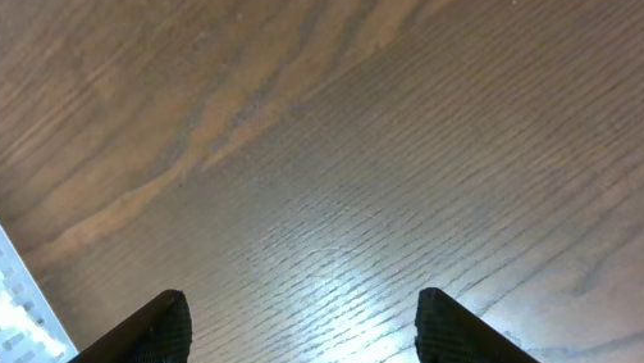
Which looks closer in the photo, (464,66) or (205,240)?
(464,66)

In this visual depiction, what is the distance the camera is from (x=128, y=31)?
24.0 cm

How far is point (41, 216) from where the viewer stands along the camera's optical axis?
0.273 meters

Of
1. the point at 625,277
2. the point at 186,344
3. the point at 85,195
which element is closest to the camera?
the point at 186,344

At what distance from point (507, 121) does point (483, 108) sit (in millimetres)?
15

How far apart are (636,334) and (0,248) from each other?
40.4 cm

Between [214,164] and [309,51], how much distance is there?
89mm

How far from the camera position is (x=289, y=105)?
0.241m

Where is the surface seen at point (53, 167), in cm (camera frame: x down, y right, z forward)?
(-0.9, -17.9, 26.4)

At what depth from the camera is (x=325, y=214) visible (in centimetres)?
25.3

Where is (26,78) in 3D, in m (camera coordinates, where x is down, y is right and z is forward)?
(-0.066, -0.191, 0.252)

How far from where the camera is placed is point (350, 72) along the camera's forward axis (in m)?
0.234

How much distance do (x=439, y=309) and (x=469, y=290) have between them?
187 millimetres

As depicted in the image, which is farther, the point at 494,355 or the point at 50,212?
the point at 50,212

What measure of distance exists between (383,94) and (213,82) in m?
0.100

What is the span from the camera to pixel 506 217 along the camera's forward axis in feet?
0.798

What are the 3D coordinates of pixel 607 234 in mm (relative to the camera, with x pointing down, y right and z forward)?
(29, 158, 240)

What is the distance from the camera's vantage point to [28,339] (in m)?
0.261

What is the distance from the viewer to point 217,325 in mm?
277

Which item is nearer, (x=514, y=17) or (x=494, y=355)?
(x=494, y=355)

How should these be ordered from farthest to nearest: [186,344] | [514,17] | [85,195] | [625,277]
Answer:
[85,195] > [625,277] > [514,17] > [186,344]

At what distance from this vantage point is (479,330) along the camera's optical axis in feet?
0.242

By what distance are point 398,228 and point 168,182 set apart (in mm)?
146
